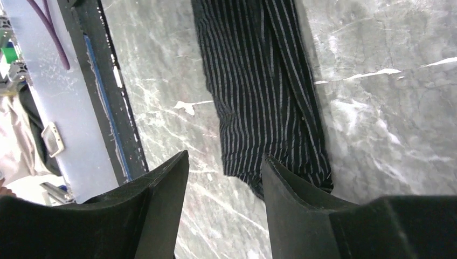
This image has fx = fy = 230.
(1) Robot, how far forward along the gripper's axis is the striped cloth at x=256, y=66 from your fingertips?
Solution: around 6.9 centimeters
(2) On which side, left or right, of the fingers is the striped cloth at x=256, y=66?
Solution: right
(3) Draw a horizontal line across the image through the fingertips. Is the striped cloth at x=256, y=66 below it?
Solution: no
